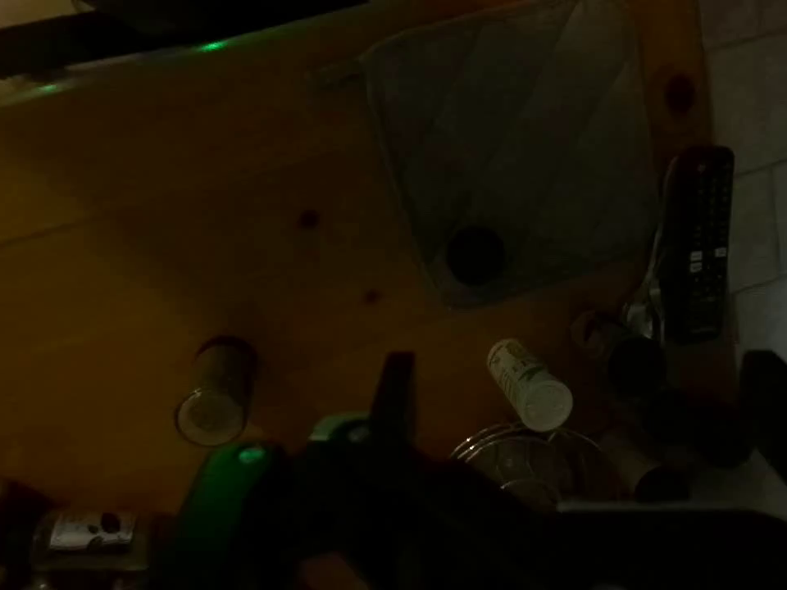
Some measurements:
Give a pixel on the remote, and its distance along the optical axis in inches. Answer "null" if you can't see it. (698,246), 20.8 inches
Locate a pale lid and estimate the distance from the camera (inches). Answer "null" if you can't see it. (548,406), 17.7 inches
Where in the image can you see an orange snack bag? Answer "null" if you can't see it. null
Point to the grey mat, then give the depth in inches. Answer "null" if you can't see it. (513,156), 18.3 inches
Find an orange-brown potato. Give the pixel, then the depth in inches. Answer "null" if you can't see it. null
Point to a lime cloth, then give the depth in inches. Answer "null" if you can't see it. null
